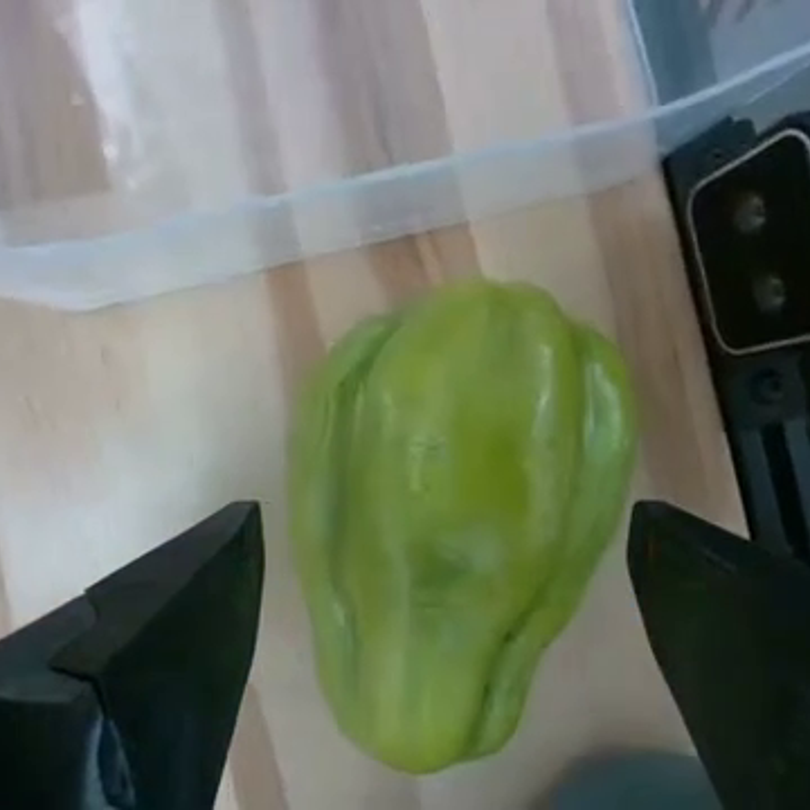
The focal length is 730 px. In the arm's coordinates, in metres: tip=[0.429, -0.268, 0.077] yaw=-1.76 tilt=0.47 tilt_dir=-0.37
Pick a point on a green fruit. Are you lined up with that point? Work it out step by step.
Green fruit: pixel (460, 453)
Where the gripper would land: (430, 534)
Gap right in the picture: about 0.005 m
Gap up in the picture: about 0.014 m
Picture right, in the arm's axes = (cos(yaw), sin(yaw)) = (cos(-1.76), sin(-1.76)) = (-0.188, -0.982)
Picture up, in the arm's axes = (-sin(yaw), cos(yaw)) = (0.982, -0.188)
Move = gap right * picture right + gap up * picture up = 0.005 * (-0.188, -0.982) + 0.014 * (0.982, -0.188) = (0.013, -0.008) m
Target = tip + move = (0.429, -0.268) + (0.013, -0.008) = (0.442, -0.276) m
Length of the move = sqrt(0.013^2 + (-0.008)^2) = 0.015 m
Lined up (within 0.02 m)? 0.015 < 0.02, so yes
